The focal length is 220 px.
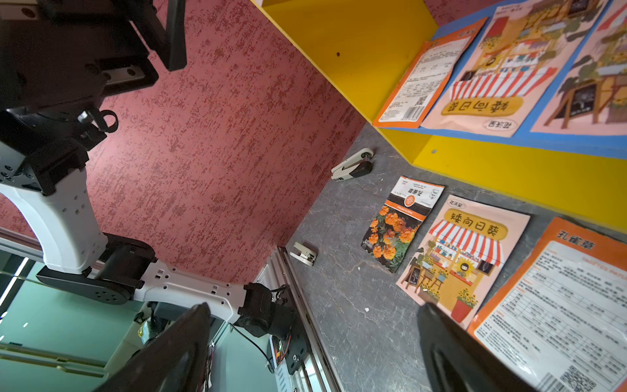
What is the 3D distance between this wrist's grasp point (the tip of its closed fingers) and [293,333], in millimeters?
499

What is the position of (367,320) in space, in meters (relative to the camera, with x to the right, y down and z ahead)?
(0.105, 0.217, 0.395)

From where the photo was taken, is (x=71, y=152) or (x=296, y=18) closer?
(x=71, y=152)

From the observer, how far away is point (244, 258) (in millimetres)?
808

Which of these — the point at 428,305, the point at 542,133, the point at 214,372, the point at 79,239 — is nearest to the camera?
the point at 428,305

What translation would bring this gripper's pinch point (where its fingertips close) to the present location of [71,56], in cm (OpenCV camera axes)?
(-17.0, -14.0, 6.1)

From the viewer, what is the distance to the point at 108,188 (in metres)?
0.620

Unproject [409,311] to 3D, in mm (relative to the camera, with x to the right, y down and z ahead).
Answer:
(159, 176, 345)

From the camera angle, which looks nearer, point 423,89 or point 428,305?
point 428,305

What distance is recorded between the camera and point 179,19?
171 millimetres

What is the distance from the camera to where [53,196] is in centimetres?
26.3

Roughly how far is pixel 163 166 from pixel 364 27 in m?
0.624

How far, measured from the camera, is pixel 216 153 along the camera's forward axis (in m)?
0.687

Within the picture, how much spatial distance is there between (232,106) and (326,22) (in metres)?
0.417

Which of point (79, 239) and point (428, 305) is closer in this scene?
point (428, 305)

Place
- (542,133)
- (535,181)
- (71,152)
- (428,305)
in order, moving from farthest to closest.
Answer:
(535,181), (71,152), (542,133), (428,305)

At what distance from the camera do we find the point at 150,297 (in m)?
0.392

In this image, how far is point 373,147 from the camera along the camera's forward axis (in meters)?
0.649

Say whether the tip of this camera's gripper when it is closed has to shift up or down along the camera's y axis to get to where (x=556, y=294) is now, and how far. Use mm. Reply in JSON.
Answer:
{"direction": "down", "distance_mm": 52}

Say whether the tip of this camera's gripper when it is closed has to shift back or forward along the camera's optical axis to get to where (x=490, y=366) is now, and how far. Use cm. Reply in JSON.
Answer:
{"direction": "back", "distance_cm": 3.2}

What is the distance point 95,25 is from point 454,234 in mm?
474

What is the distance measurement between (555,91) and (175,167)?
0.778m

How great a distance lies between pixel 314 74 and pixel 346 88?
0.393 metres

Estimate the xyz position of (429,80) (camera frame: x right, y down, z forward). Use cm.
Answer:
(19.0, -16.4, 34.7)

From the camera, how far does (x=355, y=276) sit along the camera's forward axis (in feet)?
1.528

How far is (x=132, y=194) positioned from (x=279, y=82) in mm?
542

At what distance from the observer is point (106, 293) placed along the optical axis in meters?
0.364
